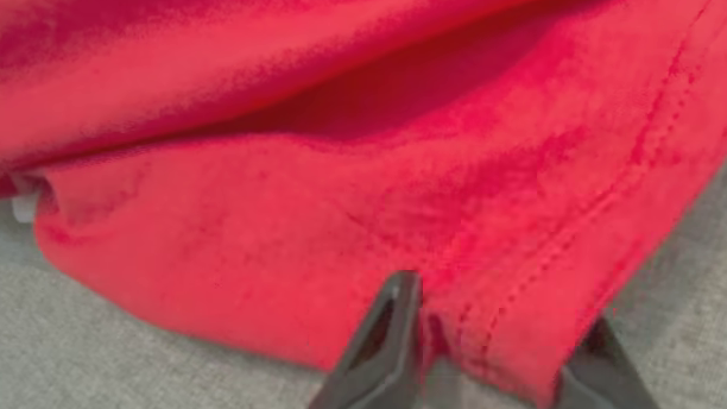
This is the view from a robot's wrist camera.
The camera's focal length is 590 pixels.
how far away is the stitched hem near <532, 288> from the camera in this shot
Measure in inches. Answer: 3.7
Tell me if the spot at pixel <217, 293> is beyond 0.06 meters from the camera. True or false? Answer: true
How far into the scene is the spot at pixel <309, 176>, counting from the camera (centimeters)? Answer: 13.0
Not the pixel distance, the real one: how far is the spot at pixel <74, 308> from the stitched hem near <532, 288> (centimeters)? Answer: 13.3
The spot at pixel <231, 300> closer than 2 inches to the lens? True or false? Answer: false
